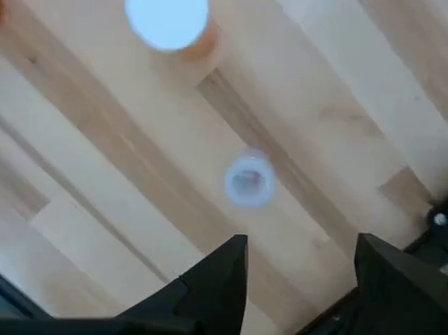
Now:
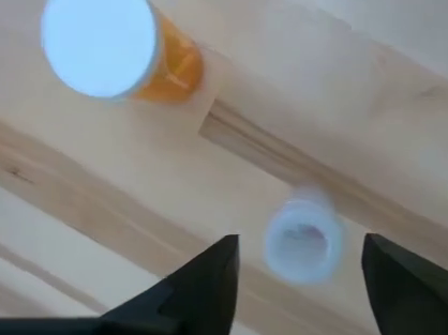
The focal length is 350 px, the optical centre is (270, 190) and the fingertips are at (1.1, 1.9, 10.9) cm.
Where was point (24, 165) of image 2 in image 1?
[42, 58]
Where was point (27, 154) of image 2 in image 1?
[49, 51]
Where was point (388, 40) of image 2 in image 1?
[340, 69]
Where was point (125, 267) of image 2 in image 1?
[105, 166]
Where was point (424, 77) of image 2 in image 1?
[354, 107]
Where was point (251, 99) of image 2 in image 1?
[241, 77]
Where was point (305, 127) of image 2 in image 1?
[271, 111]
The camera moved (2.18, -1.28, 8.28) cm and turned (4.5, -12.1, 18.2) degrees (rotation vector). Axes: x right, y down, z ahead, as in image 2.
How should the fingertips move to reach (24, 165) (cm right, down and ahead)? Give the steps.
In image 1: (42, 58)
Lens distortion: small
Corrected for the turn = (42, 58) rotated by (-4.5, 12.1, -18.2) degrees = (117, 157)
Shift in x = 117 - 24 = 93 px
Pixels from centre = 117 - 270 = -153 px
Depth = (focal length * move right - pixels from centre * move ahead) / shift = (350 * 2.18 - (-153) * 8.28) / 93 = (763 - (-1266.84)) / 93 = 2029.84 / 93 = 21.8 cm
Right of the camera ≈ -15.6 cm
Down from the camera ≈ -1.6 cm
From the fingertips = (right, down, depth) - fingertips = (-15.6, -1.6, 21.8) - (1.1, 1.9, 10.9) = (-16.7, -3.5, 10.9) cm
Would the fingertips close on that exact spot? no
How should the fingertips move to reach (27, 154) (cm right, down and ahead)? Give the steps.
In image 1: (49, 51)
Lens distortion: small
Corrected for the turn = (49, 51) rotated by (-4.5, 12.1, -18.2) degrees = (120, 150)
Shift in x = 120 - 27 = 93 px
Pixels from centre = 120 - 270 = -150 px
Depth = (focal length * move right - pixels from centre * move ahead) / shift = (350 * 2.18 - (-150) * 8.28) / 93 = (763 - (-1242)) / 93 = 2005 / 93 = 21.6 cm
Right of the camera ≈ -15.3 cm
Down from the camera ≈ -2.3 cm
From the fingertips = (right, down, depth) - fingertips = (-15.3, -2.3, 21.6) - (1.1, 1.9, 10.9) = (-16.4, -4.2, 10.7) cm
Would the fingertips close on that exact spot? no
